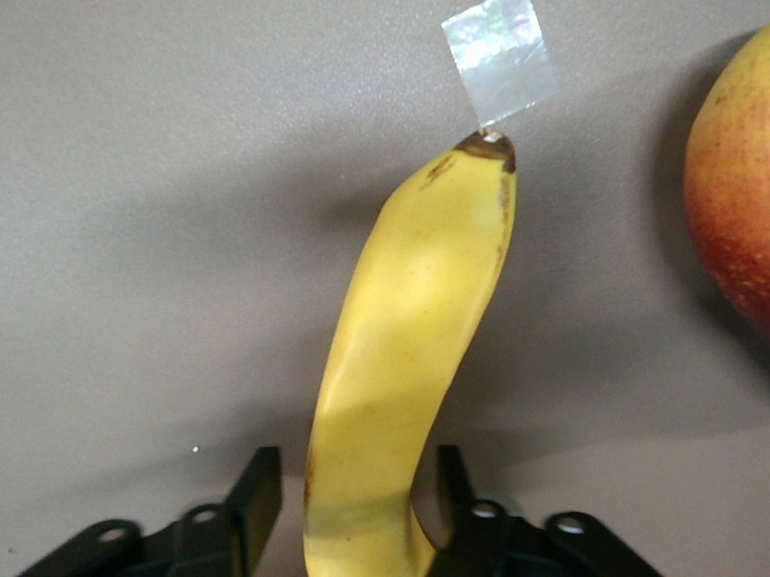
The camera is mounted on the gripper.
Measured from the camera, the apple located at [728, 143] is 104 mm away.
The distance from the fingertips to the banana located at [426, 275] is 86 mm.
From the wrist cam's viewpoint, getting the tool on the apple located at [728, 143] means going up.
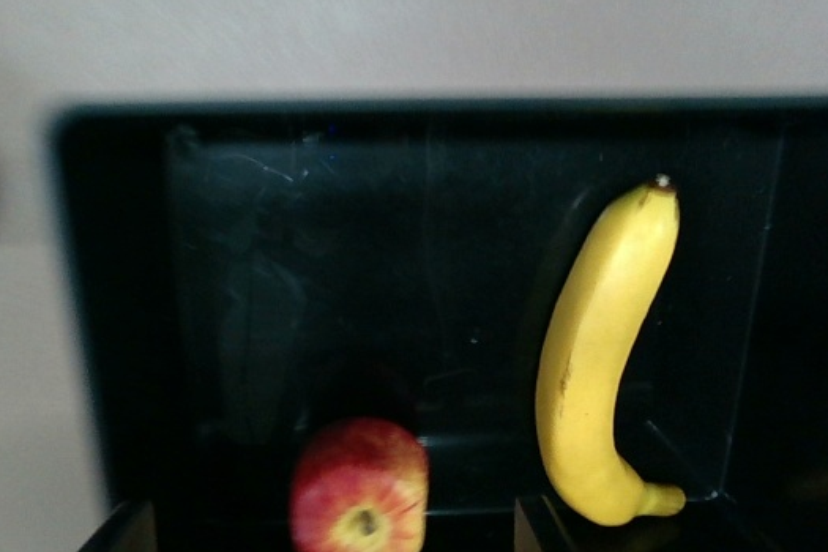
Measured from the camera, the apple located at [360, 480] is 271 mm away.
The distance from the fingertips to the banana located at [622, 262] is 180 mm.
From the wrist cam's viewpoint, getting the tool on the box located at [289, 267] means going up.
